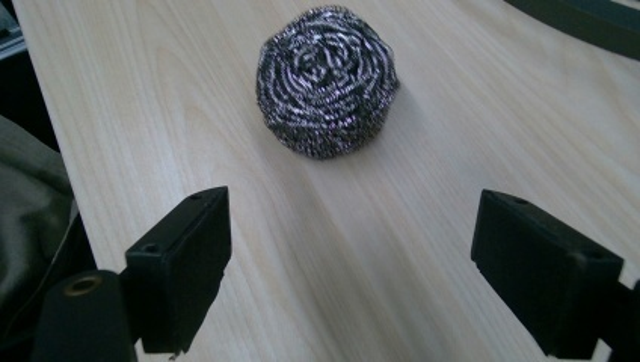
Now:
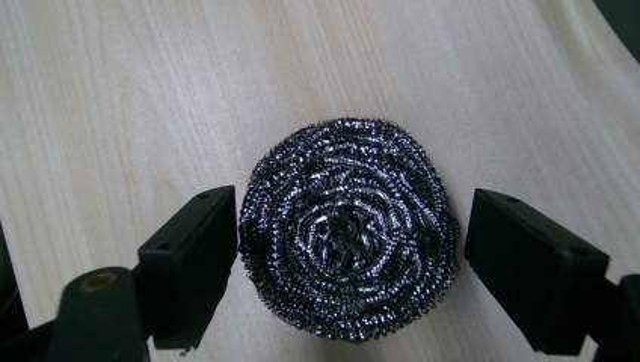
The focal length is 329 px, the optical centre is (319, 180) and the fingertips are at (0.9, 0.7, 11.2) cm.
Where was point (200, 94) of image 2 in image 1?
[214, 51]
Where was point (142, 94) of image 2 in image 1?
[172, 56]
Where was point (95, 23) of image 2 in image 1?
[135, 18]
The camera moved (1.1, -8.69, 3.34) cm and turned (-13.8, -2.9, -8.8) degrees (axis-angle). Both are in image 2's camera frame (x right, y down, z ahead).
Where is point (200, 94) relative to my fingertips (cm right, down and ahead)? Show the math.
Same point in image 1: (214, 51)
Lens distortion: small
Corrected for the turn = (214, 51) rotated by (13.8, 2.9, 8.8) degrees = (248, -65)
Shift in y = -65 - 94 = -159 px
Pixels from centre = -65 - 180 = -245 px
Depth = (focal length × move down - pixels from centre × move ahead) / shift = (329 × (-8.69) - (-245) × 3.34) / (-159) = (-2859.01 - (-818.3)) / (-159) = -2040.71 / (-159) = 12.8 cm
Right of the camera = (x - centre x) × depth / focal length = (200 - 319) × 12.8 / 329 = -4.6 cm
Down from the camera = (y - centre y) × depth / focal length = (94 - 180) × 12.8 / 329 = -3.3 cm
Offset = (right, down, depth) - fingertips = (-4.6, -3.3, 12.8) - (0.9, 0.7, 11.2) = (-5.5, -4.0, 1.6) cm
Is that point where the fingertips would close? no
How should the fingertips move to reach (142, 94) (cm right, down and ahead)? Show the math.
Same point in image 1: (172, 56)
Lens distortion: small
Corrected for the turn = (172, 56) rotated by (13.8, 2.9, 8.8) degrees = (202, -65)
Shift in y = -65 - 94 = -159 px
Pixels from centre = -65 - 180 = -245 px
Depth = (focal length × move down - pixels from centre × move ahead) / shift = (329 × (-8.69) - (-245) × 3.34) / (-159) = (-2859.01 - (-818.3)) / (-159) = -2040.71 / (-159) = 12.8 cm
Right of the camera = (x - centre x) × depth / focal length = (142 - 319) × 12.8 / 329 = -6.9 cm
Down from the camera = (y - centre y) × depth / focal length = (94 - 180) × 12.8 / 329 = -3.3 cm
Offset = (right, down, depth) - fingertips = (-6.9, -3.3, 12.8) - (0.9, 0.7, 11.2) = (-7.8, -4.0, 1.6) cm
Is that point where the fingertips would close? no
